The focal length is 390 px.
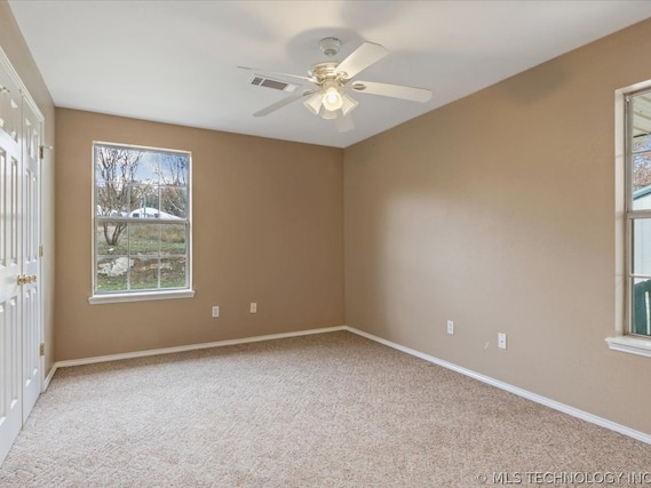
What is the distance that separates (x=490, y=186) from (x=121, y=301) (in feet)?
11.9

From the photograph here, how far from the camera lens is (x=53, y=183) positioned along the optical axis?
11.7ft

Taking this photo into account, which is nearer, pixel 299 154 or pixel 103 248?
pixel 103 248

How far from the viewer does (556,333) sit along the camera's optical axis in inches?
108

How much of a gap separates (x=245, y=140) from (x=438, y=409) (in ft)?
11.4

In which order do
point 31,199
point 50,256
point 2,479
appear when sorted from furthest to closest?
point 50,256 → point 31,199 → point 2,479

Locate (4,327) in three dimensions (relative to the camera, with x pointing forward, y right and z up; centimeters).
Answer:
(212, -172, -45)

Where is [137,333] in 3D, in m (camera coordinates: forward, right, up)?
(4.04, -1.92, -0.91)

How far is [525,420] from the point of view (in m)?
2.56

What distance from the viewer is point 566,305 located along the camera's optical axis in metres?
2.68

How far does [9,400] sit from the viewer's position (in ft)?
7.26

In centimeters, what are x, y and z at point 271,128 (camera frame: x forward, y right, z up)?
(435, -60, 128)

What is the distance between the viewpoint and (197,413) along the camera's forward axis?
8.89ft

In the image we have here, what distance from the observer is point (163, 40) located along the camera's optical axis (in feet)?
8.20

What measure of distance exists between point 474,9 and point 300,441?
2.66 meters

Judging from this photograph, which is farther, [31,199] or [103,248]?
[103,248]

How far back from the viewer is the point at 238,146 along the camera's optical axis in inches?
179

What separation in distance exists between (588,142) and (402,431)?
7.26 ft

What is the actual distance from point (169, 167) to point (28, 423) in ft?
8.69

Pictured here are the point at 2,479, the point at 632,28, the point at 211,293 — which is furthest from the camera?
the point at 211,293

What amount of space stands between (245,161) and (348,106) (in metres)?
2.34

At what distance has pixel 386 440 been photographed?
2321mm

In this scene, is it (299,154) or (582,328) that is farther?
(299,154)
